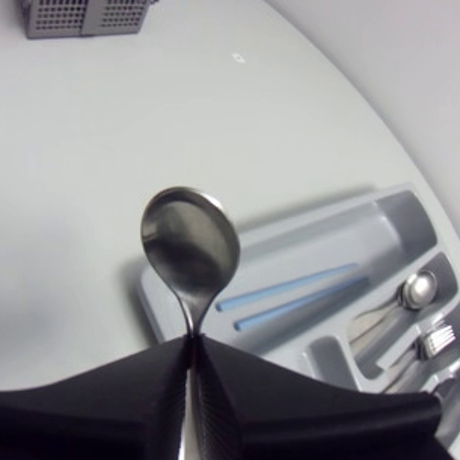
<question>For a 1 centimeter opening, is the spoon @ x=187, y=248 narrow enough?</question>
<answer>No</answer>
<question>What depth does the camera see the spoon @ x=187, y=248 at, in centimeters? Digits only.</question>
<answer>10.0</answer>
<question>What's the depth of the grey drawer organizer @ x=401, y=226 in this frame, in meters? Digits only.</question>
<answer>0.382</answer>
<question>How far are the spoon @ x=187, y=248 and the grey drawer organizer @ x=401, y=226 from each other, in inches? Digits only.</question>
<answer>15.3</answer>
